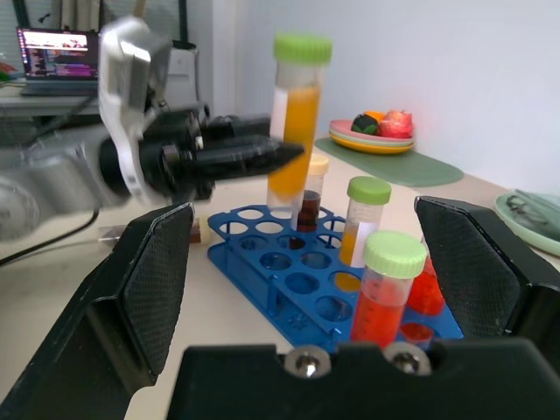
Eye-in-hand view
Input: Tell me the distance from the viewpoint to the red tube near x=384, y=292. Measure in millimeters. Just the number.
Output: 194
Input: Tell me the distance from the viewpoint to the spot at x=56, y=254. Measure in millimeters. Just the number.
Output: 357
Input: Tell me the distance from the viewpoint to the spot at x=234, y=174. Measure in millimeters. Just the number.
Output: 228
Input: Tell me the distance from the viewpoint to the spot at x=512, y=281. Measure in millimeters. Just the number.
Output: 64
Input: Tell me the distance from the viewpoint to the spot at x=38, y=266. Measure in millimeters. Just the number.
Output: 337
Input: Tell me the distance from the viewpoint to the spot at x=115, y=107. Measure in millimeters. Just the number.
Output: 205
